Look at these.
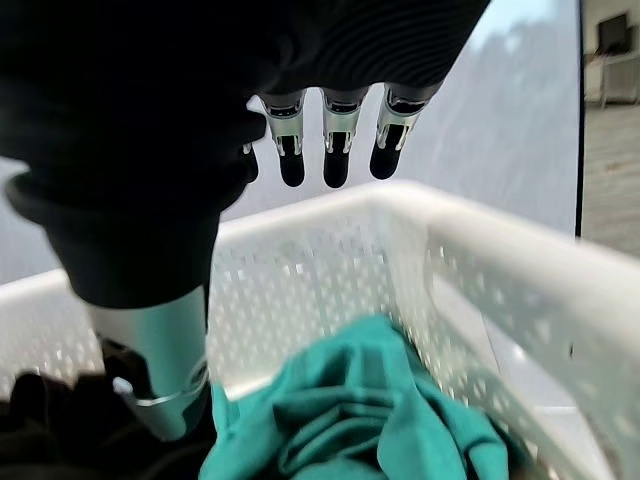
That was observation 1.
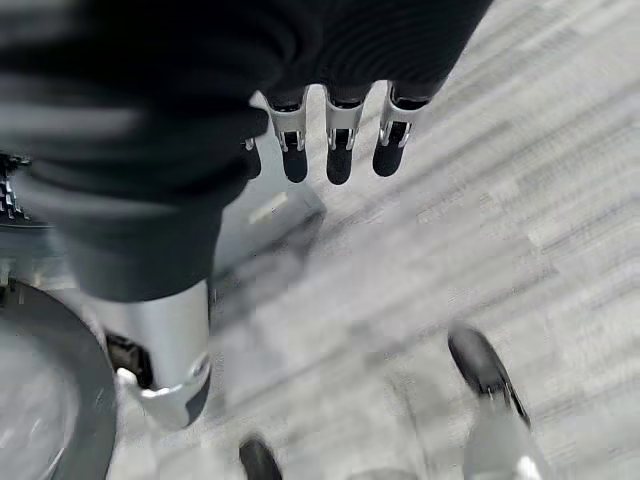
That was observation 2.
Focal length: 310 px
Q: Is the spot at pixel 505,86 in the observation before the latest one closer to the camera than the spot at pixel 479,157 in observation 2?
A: Yes.
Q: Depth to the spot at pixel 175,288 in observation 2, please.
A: Roughly 7.0 centimetres.
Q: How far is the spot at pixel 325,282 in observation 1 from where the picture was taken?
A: Roughly 24.3 centimetres.
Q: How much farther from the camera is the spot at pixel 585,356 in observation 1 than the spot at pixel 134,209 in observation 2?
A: 6.8 centimetres.
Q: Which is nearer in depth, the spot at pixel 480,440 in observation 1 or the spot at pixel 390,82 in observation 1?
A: The spot at pixel 390,82 in observation 1.
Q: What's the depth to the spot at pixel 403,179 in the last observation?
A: Roughly 67.0 centimetres.
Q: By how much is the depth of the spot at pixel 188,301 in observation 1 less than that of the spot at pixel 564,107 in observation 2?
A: 53.4 centimetres.
